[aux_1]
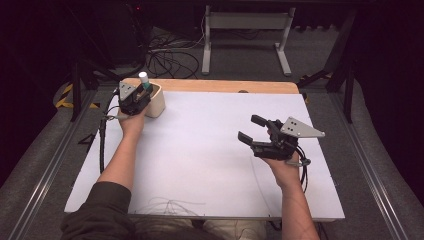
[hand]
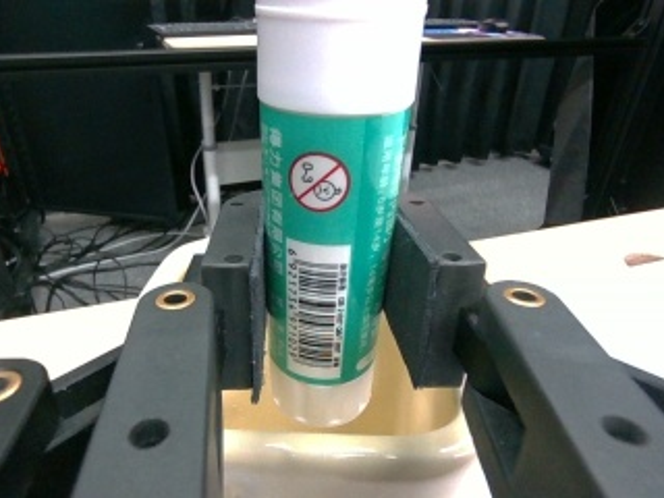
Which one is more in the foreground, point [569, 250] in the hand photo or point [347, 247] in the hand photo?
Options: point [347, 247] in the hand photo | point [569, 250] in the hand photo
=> point [347, 247] in the hand photo
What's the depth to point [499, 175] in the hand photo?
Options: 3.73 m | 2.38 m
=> 2.38 m
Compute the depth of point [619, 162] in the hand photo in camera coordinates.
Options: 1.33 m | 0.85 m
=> 1.33 m
